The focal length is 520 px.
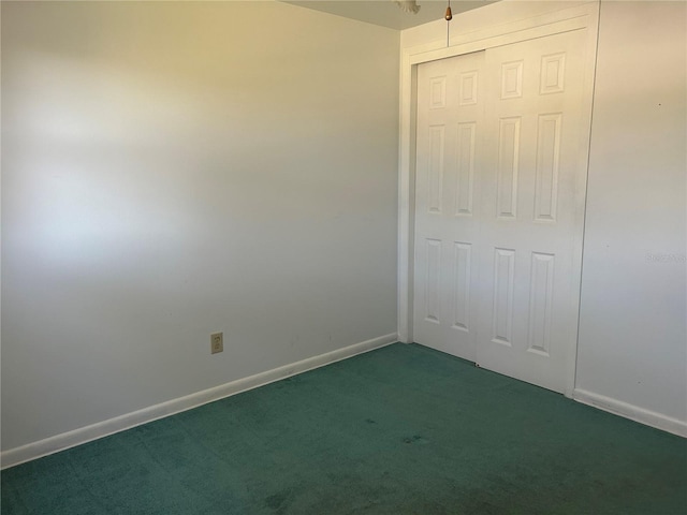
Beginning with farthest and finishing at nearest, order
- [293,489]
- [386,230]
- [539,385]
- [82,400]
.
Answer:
1. [386,230]
2. [539,385]
3. [82,400]
4. [293,489]

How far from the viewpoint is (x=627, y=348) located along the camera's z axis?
8.59 feet

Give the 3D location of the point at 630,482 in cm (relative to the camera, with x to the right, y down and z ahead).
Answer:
(115, 90, 209)

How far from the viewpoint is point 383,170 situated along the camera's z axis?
3561mm

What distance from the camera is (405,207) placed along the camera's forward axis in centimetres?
365

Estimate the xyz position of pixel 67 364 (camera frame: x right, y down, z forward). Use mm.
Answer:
(-1263, 488, 2393)

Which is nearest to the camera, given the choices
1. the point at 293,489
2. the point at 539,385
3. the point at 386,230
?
the point at 293,489

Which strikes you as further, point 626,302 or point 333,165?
point 333,165

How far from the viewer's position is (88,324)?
243 cm

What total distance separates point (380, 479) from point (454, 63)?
249cm

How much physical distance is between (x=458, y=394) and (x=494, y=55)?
6.43 ft

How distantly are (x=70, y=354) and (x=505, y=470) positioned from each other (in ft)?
6.52

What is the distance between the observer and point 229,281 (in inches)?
114

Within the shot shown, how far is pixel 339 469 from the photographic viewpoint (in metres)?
2.21

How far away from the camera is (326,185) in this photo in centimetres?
326

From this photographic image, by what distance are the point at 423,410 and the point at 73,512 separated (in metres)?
1.64

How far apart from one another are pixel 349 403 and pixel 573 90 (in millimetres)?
2024

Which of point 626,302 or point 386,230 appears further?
point 386,230

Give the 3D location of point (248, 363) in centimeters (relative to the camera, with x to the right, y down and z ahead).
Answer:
(-55, 61, 303)

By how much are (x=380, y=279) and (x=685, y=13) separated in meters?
2.22

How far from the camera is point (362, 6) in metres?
3.00

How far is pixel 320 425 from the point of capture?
2594 millimetres

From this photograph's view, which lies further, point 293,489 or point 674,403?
point 674,403
